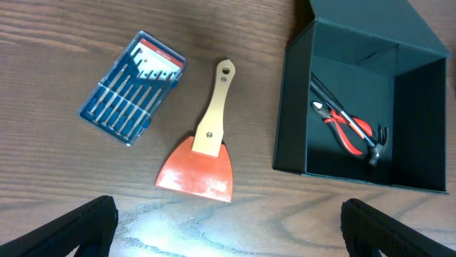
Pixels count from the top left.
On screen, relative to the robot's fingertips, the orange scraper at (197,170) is higher.
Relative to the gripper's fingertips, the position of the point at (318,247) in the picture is lower.
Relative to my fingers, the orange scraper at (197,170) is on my left.
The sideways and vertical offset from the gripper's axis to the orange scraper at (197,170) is 0.04 metres left and 0.10 metres down.
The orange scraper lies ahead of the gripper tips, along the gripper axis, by 0.16 metres.
